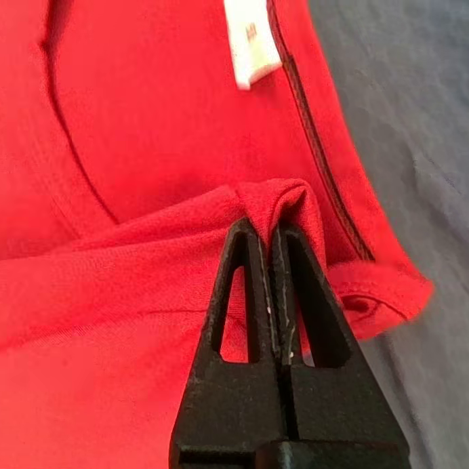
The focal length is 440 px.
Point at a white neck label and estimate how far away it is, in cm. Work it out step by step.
Position in the image: (251, 43)
Opposite edges: (229, 45), (273, 39)
Size in pixels = sqrt((273 - 229)^2 + (45 - 39)^2) = 44 px
Real size: about 1.4 cm
Distance = focal length * real size / size in pixels = 440 * 1.4 / 44 = 14.0 cm
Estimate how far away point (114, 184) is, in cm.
15.6
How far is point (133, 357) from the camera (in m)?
0.14
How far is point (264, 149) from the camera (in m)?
0.14
